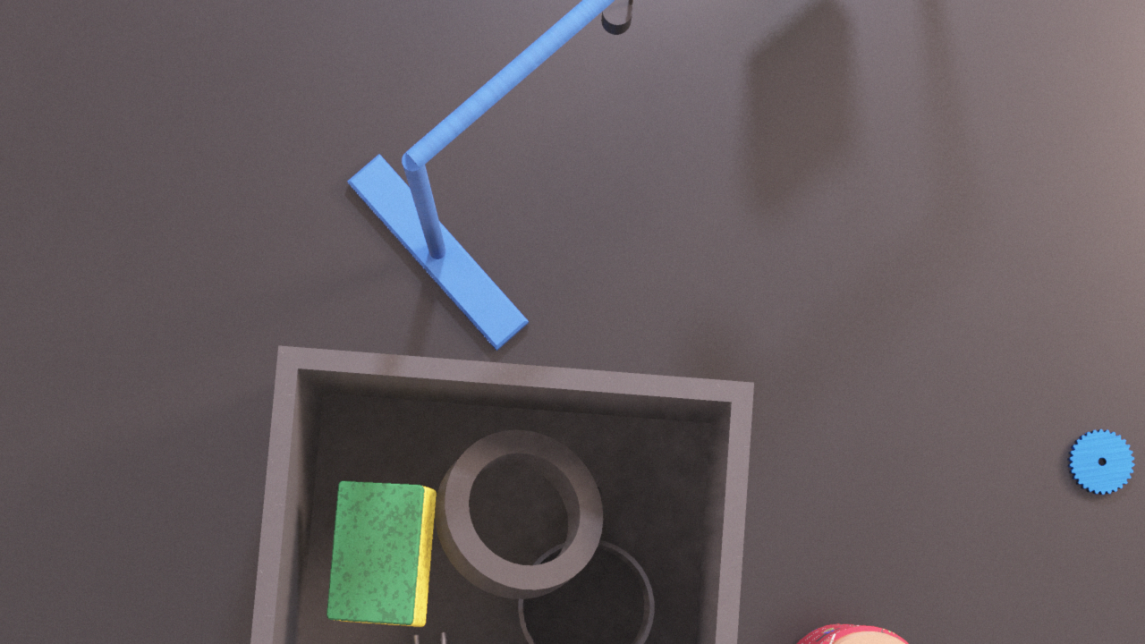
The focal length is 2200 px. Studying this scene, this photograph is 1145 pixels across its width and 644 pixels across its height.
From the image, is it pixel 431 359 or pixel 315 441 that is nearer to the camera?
pixel 431 359

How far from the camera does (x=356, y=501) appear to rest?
1418mm

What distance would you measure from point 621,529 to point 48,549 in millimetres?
399

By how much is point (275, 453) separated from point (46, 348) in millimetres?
264

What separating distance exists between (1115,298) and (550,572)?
0.465m

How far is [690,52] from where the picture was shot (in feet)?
5.201

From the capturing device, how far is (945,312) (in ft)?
5.134

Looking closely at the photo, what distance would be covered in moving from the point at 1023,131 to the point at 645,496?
379 mm

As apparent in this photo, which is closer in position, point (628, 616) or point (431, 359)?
point (431, 359)

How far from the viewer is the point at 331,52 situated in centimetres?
158.1

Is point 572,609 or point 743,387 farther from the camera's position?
point 572,609

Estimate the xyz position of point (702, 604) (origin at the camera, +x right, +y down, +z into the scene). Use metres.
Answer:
(0.088, 0.191, 1.492)

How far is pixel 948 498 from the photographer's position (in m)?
1.548

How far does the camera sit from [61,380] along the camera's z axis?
5.078 ft

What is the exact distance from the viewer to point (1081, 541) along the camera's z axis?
1546mm

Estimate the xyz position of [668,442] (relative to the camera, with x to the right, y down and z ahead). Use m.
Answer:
(0.068, 0.085, 1.547)

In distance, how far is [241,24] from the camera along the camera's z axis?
158.2cm
